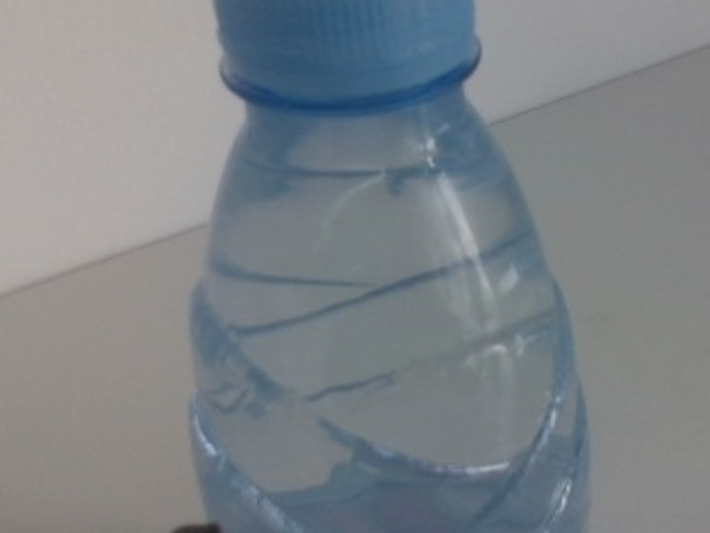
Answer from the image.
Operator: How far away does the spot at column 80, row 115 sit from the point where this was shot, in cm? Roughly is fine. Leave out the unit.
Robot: 37
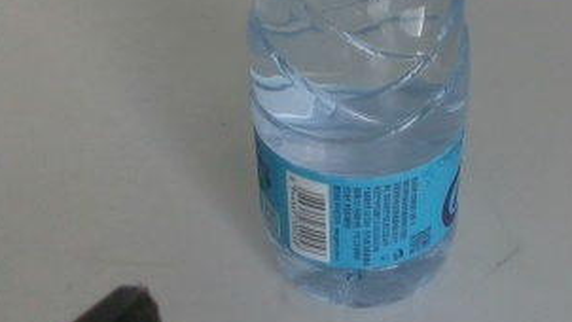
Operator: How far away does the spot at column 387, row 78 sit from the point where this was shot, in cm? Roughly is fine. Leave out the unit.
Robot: 22
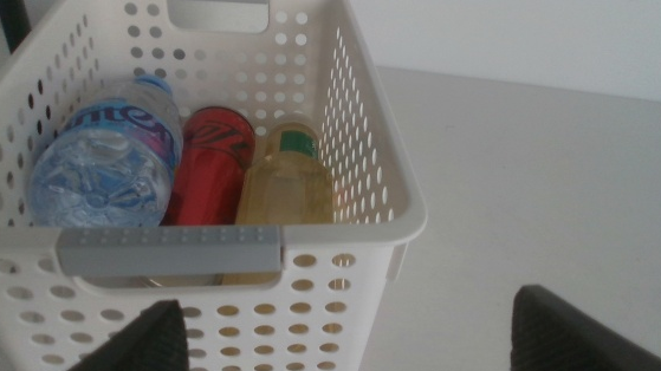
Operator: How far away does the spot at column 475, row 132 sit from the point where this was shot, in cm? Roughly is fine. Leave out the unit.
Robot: 53
